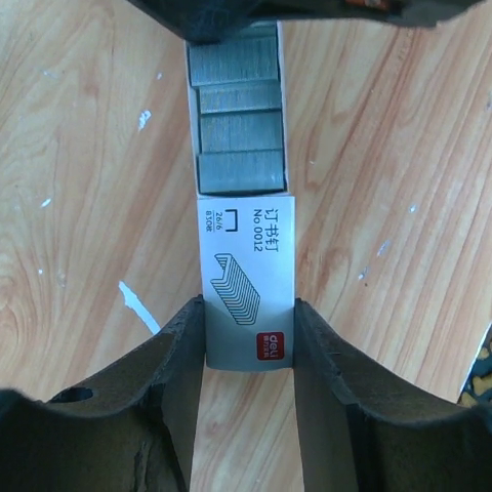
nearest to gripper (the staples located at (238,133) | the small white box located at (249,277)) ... the small white box
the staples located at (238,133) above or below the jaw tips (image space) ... above
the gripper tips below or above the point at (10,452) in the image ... above
